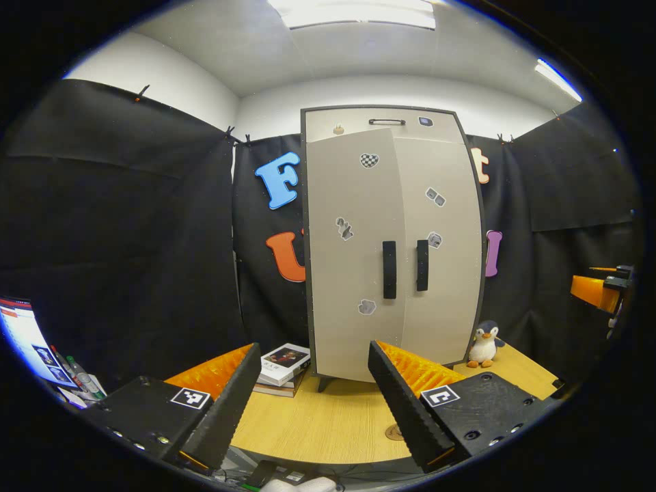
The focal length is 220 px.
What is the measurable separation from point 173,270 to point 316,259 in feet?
2.035

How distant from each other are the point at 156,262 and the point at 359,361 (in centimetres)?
80.1

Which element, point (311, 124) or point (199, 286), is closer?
point (311, 124)

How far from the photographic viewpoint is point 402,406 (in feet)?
0.246

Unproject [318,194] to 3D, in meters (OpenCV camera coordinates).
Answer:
(-0.024, -0.150, 0.544)

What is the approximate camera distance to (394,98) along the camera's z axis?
4.080 feet

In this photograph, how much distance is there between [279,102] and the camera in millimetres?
1379

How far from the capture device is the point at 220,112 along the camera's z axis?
1.258m

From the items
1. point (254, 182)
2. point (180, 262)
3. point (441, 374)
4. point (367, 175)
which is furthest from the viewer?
point (254, 182)

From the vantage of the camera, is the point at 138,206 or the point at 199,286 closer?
the point at 138,206

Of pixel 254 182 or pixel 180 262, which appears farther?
pixel 254 182

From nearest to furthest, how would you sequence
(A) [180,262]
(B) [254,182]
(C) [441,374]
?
(C) [441,374], (A) [180,262], (B) [254,182]

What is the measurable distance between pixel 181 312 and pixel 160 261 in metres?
0.268

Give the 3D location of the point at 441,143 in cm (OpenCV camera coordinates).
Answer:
(33.5, -33.8, 50.7)

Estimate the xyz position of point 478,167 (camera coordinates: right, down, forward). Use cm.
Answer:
(86.0, -50.1, 94.5)

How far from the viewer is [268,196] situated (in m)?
1.101

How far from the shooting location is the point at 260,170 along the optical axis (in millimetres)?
1095

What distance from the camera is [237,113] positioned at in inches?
56.25

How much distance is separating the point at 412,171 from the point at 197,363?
1209 millimetres

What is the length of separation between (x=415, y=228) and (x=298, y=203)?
70.9 cm

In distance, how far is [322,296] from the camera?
21.46 inches

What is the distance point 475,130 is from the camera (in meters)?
1.098

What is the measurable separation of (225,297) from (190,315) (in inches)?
9.57
